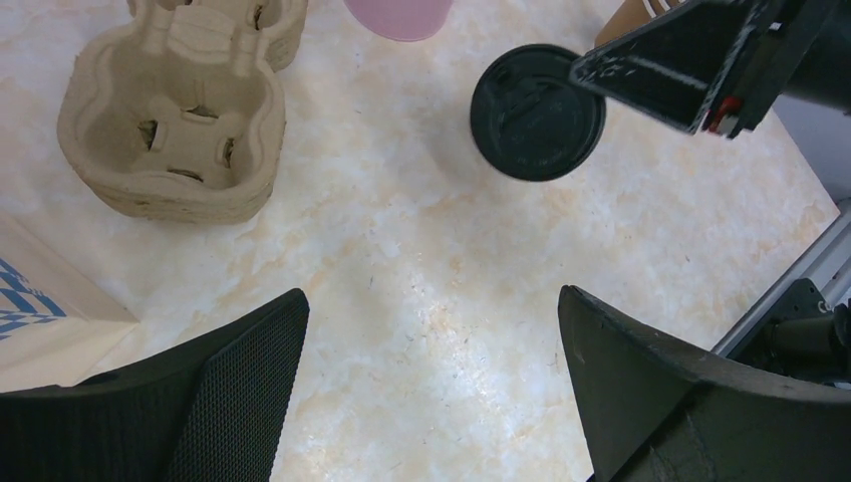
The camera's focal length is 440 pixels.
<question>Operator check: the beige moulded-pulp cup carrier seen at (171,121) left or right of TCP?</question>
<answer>left</answer>
